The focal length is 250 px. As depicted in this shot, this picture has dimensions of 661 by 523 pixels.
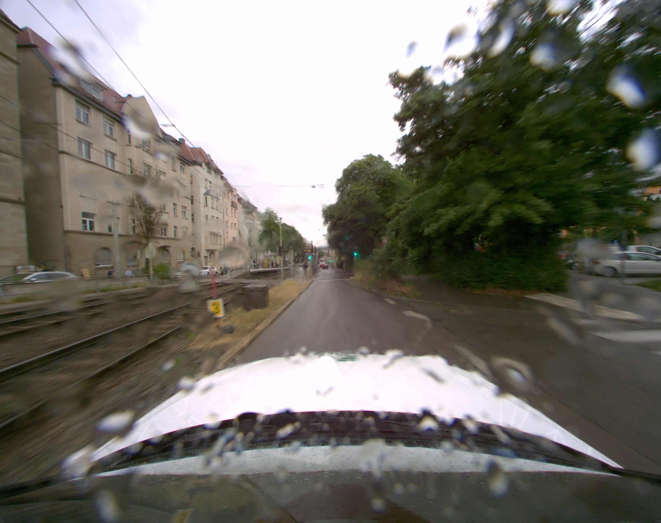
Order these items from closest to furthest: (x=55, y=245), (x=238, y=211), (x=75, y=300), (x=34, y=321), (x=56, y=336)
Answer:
(x=56, y=336)
(x=34, y=321)
(x=75, y=300)
(x=55, y=245)
(x=238, y=211)

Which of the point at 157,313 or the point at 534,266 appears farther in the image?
the point at 157,313

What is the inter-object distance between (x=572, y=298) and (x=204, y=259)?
4927 cm

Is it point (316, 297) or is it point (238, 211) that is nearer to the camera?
point (316, 297)

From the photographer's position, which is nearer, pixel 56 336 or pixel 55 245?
pixel 56 336

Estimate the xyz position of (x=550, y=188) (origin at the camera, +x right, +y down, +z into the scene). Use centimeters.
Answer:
(613, -200, 704)

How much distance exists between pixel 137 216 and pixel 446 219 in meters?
30.4

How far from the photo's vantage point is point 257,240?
7761 cm

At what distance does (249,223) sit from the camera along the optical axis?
7205 centimetres

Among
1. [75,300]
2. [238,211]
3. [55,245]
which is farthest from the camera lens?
[238,211]

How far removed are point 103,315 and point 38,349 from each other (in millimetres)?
4038

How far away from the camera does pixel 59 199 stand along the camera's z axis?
2125cm

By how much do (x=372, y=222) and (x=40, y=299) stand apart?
2584 cm

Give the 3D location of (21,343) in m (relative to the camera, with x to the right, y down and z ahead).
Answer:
(-7.17, 1.88, 5.66)

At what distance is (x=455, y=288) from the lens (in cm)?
1038

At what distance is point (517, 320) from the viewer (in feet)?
19.4

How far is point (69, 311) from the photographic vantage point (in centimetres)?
963

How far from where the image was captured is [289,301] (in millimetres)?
10435

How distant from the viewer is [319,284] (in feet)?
66.4

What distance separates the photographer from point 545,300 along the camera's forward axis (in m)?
7.40

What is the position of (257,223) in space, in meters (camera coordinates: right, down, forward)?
(-24.29, -11.21, 77.59)

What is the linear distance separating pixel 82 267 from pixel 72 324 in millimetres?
21318

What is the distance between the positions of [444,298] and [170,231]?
36.3 m
